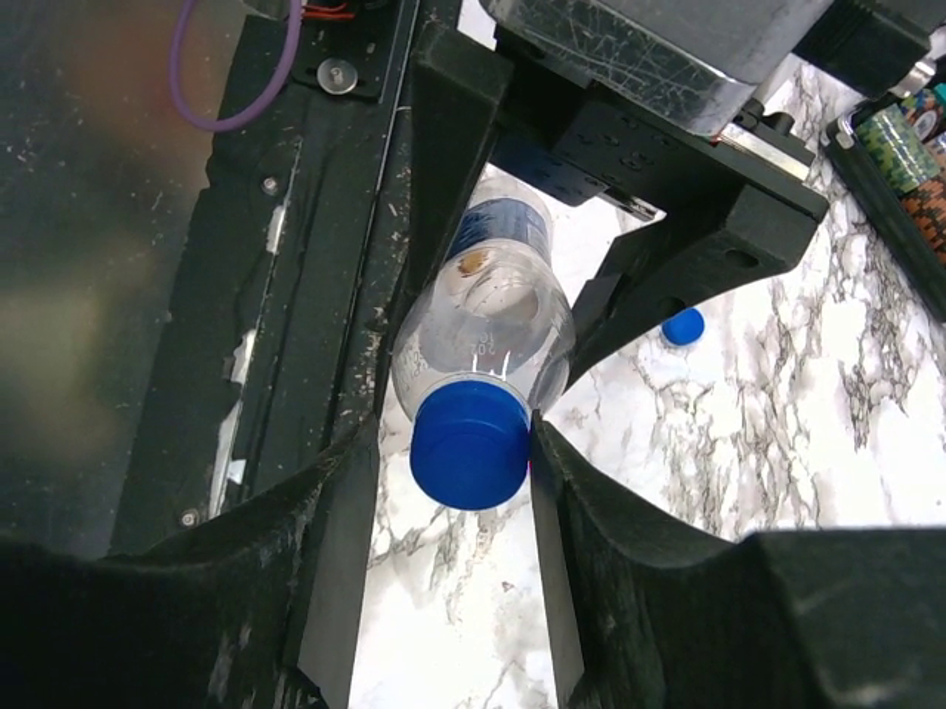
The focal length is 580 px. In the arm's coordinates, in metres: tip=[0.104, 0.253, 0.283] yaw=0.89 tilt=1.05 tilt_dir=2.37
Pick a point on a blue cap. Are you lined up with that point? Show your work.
Blue cap: at (470, 427)
Spot straight below the gripper: (453, 434)
Offset right in the image: about 0.003 m
Offset up in the image: about 0.001 m
Image right, in the arm's axes = (cos(yaw), sin(yaw)) = (cos(0.89), sin(0.89)) = (0.629, 0.777)
Image up, in the arm's axes = (-sin(yaw), cos(yaw)) = (-0.777, 0.629)
Move = offset right * image right + offset up * image up = 0.003 * (0.629, 0.777) + 0.001 * (-0.777, 0.629) = (0.001, 0.003) m
Target = tip + move = (0.104, 0.253) + (0.001, 0.003) = (0.105, 0.256) m
Length of the move = sqrt(0.001^2 + 0.003^2) = 0.003 m
Lined up (within 0.02 m)? 0.003 < 0.02, so yes
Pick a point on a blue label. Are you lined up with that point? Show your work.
Blue label: at (507, 217)
Spot straight below the gripper: (453, 434)
Offset right in the image: about 0.028 m
Offset up in the image: about 0.086 m
Image right, in the arm's axes = (cos(yaw), sin(yaw)) = (cos(0.89), sin(0.89)) = (0.629, 0.777)
Image up, in the arm's axes = (-sin(yaw), cos(yaw)) = (-0.777, 0.629)
Move = offset right * image right + offset up * image up = 0.028 * (0.629, 0.777) + 0.086 * (-0.777, 0.629) = (-0.049, 0.076) m
Target = tip + move = (0.104, 0.253) + (-0.049, 0.076) = (0.055, 0.329) m
Length of the move = sqrt((-0.049)^2 + 0.076^2) = 0.090 m
Lined up (within 0.02 m)? 0.090 >= 0.02, so no
